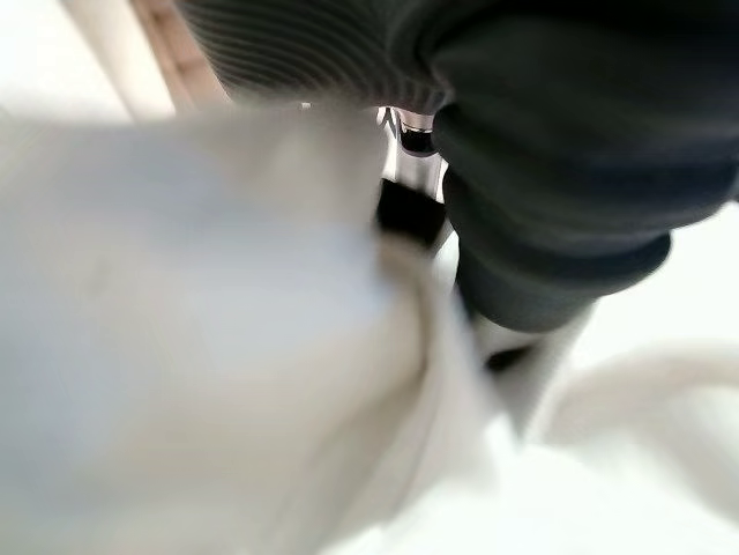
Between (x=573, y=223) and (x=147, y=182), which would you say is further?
(x=147, y=182)

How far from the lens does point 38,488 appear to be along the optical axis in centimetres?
9.5

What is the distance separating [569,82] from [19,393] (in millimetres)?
140

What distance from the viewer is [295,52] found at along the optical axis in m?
0.08

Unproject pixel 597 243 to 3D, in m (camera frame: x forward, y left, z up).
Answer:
(0.069, -0.040, 0.011)

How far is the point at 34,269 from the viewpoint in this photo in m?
0.10

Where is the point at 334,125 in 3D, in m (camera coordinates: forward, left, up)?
(0.096, 0.013, 0.046)

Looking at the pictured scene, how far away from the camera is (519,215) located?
69 millimetres

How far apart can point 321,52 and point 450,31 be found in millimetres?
36

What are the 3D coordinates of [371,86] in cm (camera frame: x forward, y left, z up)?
(8.0, 0.3, 4.7)

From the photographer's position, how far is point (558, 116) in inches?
2.01

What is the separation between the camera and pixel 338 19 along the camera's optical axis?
6.9cm

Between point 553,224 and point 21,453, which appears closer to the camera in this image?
point 553,224

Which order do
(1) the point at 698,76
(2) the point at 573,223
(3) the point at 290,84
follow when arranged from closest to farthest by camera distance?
1. (1) the point at 698,76
2. (2) the point at 573,223
3. (3) the point at 290,84

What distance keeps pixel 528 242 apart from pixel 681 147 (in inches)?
1.10

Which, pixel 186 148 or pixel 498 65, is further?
pixel 186 148

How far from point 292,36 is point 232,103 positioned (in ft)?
0.10

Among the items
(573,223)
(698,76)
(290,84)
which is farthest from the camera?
(290,84)

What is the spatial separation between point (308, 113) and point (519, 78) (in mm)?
62

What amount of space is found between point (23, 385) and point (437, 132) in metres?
0.12

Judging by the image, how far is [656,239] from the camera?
0.07 meters

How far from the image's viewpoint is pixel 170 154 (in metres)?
0.10

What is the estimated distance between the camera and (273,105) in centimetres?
9.5
